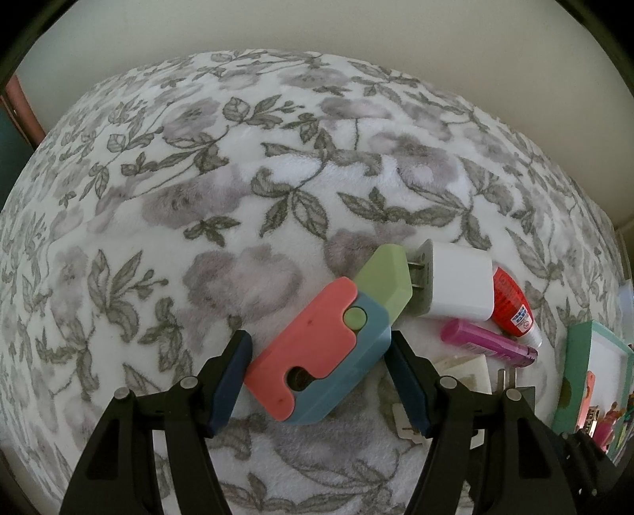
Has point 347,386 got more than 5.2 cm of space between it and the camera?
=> Yes
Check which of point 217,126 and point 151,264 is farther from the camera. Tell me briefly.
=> The farther one is point 217,126.
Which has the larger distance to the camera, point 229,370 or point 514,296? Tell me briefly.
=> The more distant is point 514,296.
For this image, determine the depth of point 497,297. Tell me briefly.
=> Somewhere near 12.0 cm.
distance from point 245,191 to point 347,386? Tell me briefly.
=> ~12.7 cm
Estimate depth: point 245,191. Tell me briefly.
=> Point 245,191 sits about 14.6 cm away.
